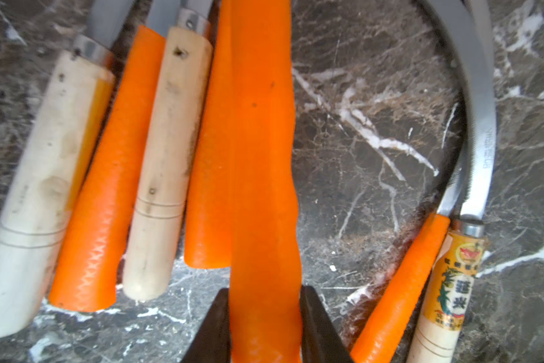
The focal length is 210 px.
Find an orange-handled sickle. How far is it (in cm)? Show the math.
Location: (96, 236)
Edge pixels: (79, 311), (150, 29)
Span in the image = sqrt((150 - 79)**2 + (311 - 29)**2) = 291 px
Physical span ~ 14.4 cm
Distance = focal length * physical span / span in the image = 210 * 14.4 / 291 = 10.4 cm
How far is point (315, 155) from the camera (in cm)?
13.5
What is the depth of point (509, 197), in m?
0.158
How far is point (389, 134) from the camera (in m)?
0.137
